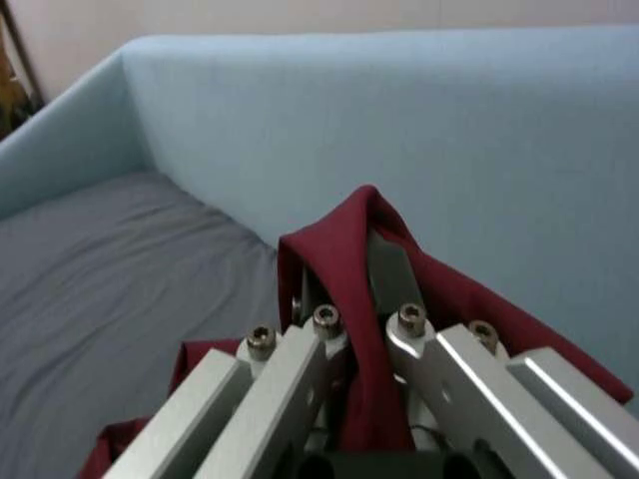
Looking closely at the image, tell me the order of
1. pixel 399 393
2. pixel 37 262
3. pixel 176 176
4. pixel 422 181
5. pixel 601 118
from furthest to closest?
pixel 176 176 > pixel 37 262 > pixel 422 181 > pixel 601 118 > pixel 399 393

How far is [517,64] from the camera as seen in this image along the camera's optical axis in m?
0.40

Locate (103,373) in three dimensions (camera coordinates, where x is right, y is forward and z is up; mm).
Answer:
(-354, 530, -164)

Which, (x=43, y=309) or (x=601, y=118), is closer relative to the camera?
(x=601, y=118)

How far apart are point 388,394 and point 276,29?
839mm

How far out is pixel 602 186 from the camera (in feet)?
1.17

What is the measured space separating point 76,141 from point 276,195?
0.87 metres

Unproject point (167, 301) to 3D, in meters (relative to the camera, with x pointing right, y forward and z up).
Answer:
(-0.302, 0.650, -0.091)

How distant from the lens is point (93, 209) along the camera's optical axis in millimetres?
1014

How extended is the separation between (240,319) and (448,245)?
0.38 meters

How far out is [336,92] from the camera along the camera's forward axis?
586 millimetres

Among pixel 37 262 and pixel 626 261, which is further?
pixel 37 262

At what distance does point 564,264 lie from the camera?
402mm

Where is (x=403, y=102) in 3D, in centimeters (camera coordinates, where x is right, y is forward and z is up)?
(13.7, 50.4, 16.4)

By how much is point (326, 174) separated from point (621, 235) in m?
0.44

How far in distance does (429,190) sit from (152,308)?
1.795ft

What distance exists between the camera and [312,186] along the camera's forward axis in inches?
26.94

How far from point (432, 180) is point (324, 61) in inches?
10.27

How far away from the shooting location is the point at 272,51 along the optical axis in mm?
685

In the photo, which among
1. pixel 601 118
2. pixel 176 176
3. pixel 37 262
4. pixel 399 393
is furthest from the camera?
pixel 176 176

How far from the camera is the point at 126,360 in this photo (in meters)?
0.55

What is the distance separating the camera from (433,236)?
521 millimetres

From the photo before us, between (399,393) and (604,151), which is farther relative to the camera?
(604,151)
